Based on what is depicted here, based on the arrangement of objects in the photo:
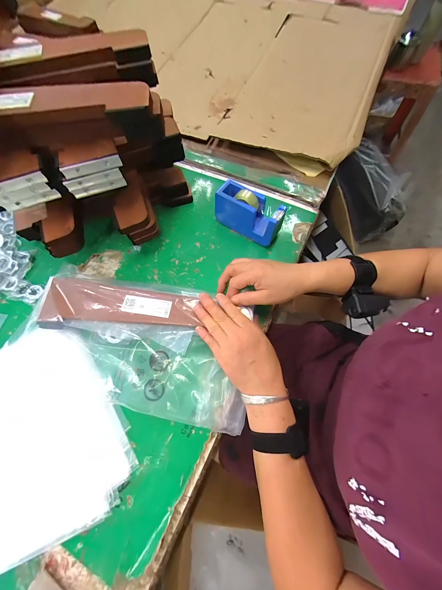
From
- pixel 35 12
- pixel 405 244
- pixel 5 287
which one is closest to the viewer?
pixel 5 287

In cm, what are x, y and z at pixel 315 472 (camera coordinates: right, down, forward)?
(15.6, 29.4, 37.4)

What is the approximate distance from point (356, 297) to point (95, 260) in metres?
0.480

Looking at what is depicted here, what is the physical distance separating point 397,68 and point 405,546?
66.90 inches

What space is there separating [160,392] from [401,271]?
42.2 centimetres

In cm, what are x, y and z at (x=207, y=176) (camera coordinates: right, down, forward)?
(-3.3, -28.2, 53.3)

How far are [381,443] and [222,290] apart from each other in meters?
0.279

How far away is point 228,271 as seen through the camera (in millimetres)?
370

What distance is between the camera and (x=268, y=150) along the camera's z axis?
510 mm

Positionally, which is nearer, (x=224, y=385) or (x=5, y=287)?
(x=224, y=385)

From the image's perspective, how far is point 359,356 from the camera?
304 mm

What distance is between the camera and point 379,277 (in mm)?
351

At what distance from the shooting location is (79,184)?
12.69 inches

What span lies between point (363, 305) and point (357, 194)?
1.118 m

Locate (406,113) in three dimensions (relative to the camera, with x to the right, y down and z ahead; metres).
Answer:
(1.098, -1.077, 1.330)

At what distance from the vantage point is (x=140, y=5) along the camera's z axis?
0.781 metres

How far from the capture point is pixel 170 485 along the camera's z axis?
1.038 feet

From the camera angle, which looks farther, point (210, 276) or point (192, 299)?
point (210, 276)

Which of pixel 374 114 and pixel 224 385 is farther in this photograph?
pixel 374 114

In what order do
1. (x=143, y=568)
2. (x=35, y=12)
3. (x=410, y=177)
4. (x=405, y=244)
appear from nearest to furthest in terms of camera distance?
1. (x=143, y=568)
2. (x=35, y=12)
3. (x=410, y=177)
4. (x=405, y=244)

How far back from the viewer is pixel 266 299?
33.5 centimetres

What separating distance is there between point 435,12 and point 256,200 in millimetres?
1521

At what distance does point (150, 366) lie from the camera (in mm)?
370
